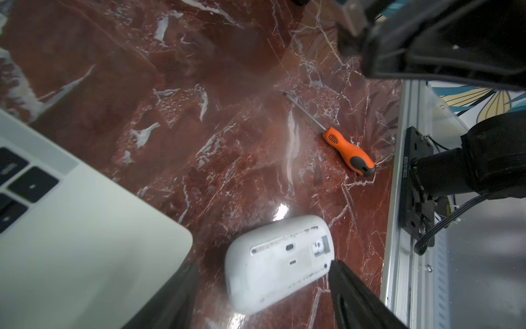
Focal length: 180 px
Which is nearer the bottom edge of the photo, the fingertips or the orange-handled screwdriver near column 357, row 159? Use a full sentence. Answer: The fingertips are nearer the bottom of the photo than the orange-handled screwdriver near column 357, row 159.
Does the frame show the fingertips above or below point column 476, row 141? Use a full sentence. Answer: The fingertips appear below point column 476, row 141 in the frame.
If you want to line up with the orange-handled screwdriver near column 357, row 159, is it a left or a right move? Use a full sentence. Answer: To bring the tool in line with the orange-handled screwdriver near column 357, row 159, nudge it right.
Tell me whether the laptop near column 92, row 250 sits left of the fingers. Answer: yep
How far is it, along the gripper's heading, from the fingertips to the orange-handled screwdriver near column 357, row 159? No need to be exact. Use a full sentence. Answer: Counting only the direction the gripper points, the orange-handled screwdriver near column 357, row 159 is ahead of the jaw tips by 16 cm.
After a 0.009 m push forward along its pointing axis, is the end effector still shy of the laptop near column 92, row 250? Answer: yep
